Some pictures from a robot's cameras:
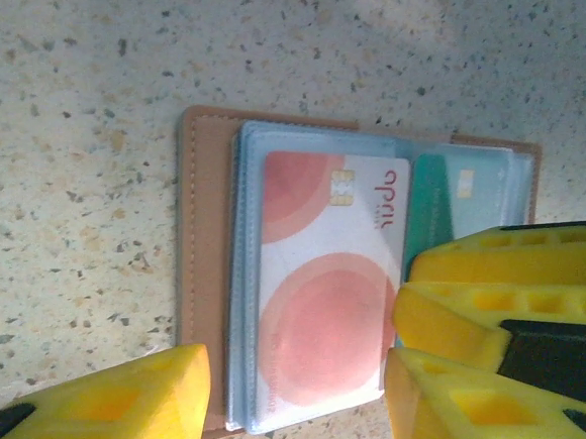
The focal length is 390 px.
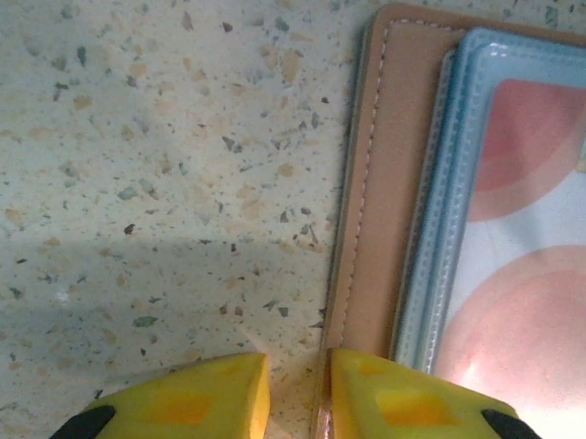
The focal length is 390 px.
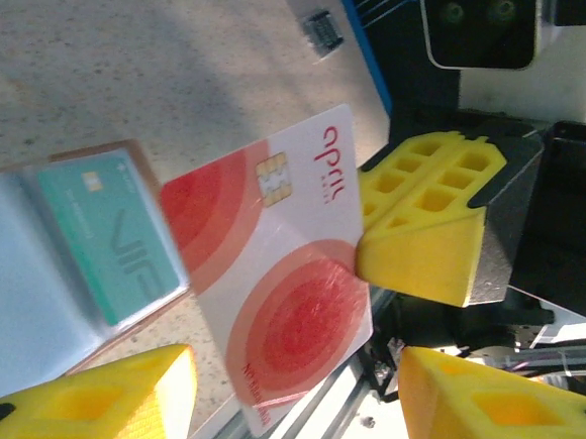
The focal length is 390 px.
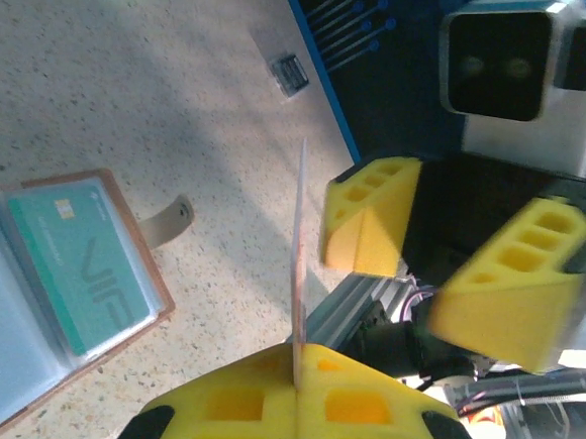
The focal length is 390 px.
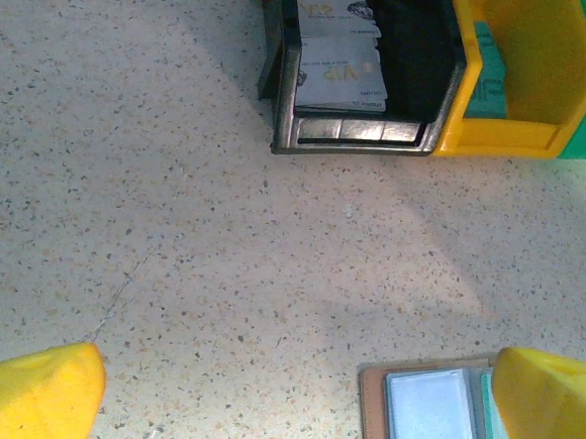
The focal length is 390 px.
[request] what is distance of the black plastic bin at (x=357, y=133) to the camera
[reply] 0.260 metres
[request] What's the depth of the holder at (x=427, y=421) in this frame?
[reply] 0.257 metres
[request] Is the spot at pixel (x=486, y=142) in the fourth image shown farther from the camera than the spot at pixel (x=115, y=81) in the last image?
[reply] nope
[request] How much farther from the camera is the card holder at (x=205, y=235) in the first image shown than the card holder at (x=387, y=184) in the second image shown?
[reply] 0.036 metres
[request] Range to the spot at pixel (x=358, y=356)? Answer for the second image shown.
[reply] 0.082 metres
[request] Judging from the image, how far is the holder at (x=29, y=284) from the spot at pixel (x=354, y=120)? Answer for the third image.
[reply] 0.446 metres
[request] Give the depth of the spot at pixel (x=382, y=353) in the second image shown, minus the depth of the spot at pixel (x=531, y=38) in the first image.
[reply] -0.080 metres
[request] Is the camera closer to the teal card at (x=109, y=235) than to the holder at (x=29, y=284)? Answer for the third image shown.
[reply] nope
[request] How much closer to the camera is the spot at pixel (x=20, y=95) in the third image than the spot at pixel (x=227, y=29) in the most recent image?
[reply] 0.091 metres
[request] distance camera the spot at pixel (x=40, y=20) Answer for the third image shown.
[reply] 0.229 metres
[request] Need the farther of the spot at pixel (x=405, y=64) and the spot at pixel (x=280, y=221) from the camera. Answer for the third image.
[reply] the spot at pixel (x=405, y=64)
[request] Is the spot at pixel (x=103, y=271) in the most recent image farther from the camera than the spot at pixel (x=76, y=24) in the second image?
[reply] yep
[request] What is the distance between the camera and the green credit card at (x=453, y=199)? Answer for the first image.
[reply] 0.149 metres
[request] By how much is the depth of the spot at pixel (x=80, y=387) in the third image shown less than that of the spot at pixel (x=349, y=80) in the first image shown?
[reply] 0.065 metres
